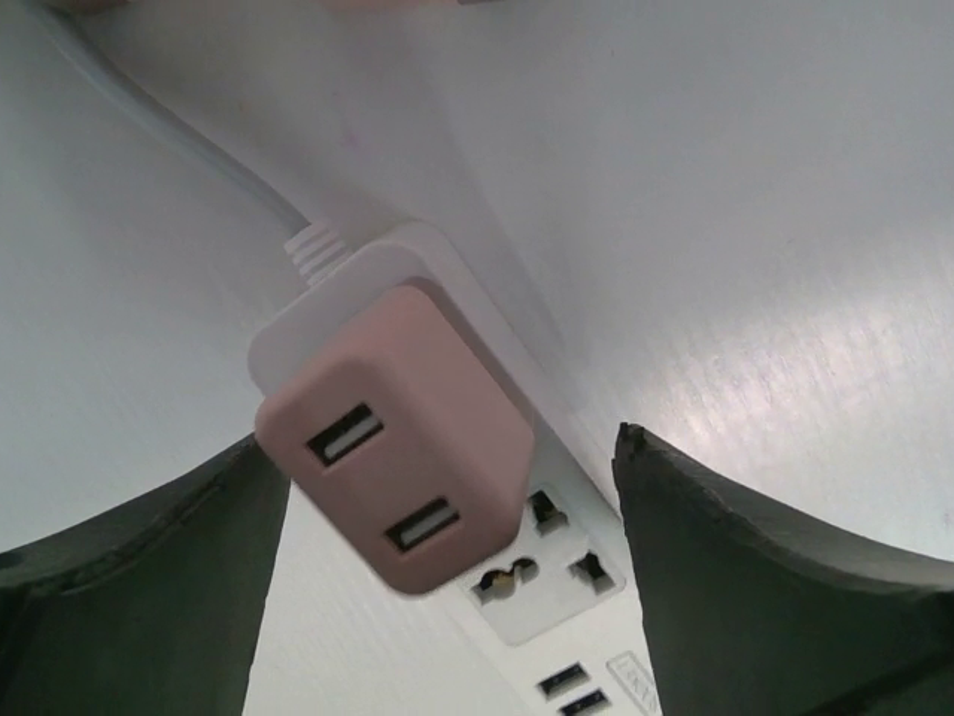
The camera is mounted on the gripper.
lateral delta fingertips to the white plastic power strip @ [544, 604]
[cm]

2.2 centimetres to the right, roughly.

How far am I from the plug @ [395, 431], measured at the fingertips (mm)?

Something like 57 millimetres.

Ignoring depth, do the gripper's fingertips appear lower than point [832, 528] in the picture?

No.

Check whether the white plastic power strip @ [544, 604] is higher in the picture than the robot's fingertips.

No.

